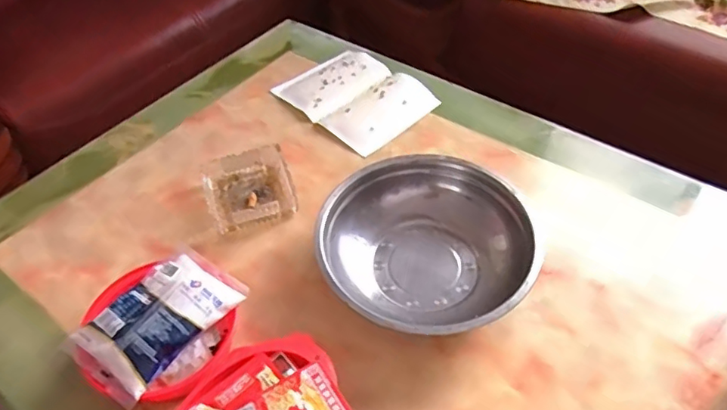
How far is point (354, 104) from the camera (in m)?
0.934
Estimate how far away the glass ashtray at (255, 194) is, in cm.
79.7
